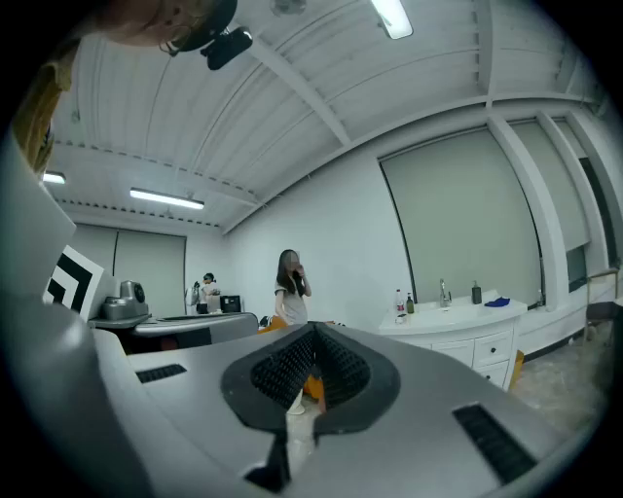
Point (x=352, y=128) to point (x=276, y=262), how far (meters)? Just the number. 2.36
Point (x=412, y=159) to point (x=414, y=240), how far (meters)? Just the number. 1.04
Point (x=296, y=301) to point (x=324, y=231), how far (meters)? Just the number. 1.00
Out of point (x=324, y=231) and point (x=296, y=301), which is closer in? point (x=296, y=301)
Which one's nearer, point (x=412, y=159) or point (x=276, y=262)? point (x=412, y=159)
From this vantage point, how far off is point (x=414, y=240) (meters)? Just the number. 1.44
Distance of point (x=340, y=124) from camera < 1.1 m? No.
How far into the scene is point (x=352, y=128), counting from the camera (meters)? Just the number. 1.54
